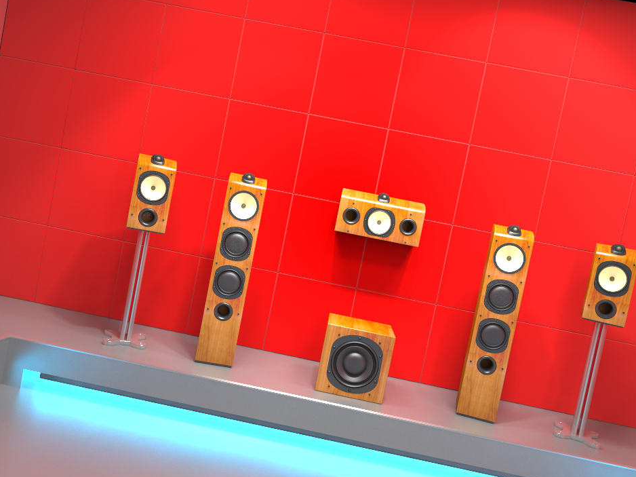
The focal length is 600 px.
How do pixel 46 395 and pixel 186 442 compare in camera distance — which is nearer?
pixel 186 442

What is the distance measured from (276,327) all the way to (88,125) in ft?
5.70

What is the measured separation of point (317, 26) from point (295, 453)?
2.47m

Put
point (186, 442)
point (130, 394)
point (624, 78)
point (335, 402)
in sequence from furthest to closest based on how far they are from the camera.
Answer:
1. point (624, 78)
2. point (130, 394)
3. point (335, 402)
4. point (186, 442)

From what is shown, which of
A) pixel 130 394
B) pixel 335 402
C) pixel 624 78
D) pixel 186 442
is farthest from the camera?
pixel 624 78

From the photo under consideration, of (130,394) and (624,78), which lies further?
(624,78)

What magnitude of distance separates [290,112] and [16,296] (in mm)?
2104

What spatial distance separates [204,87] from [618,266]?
2578 millimetres

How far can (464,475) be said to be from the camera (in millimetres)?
3051

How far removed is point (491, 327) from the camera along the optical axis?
317cm

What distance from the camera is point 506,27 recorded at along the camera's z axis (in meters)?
3.63

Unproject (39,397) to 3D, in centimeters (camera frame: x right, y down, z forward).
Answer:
(-138, 79, 297)

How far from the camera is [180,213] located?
148 inches

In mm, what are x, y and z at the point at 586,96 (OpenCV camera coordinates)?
(1614, -851, 3626)

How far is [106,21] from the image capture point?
375cm

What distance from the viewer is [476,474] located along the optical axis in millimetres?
3101

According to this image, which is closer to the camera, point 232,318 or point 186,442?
point 186,442

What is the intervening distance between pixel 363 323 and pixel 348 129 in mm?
1193

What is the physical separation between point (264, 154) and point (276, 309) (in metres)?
0.97

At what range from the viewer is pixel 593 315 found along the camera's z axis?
10.3 ft

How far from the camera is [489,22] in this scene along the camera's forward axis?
11.9 feet

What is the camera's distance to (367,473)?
112 inches

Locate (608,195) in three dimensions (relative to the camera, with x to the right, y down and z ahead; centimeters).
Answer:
(175, -26, 364)
